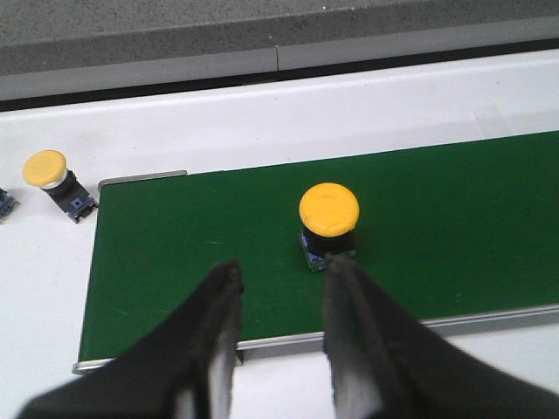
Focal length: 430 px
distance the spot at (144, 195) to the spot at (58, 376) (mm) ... 169
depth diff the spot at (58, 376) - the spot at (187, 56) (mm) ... -106
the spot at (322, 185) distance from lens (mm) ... 297
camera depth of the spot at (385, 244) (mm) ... 334
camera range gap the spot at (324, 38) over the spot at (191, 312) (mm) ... 384
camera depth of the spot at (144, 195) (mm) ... 372
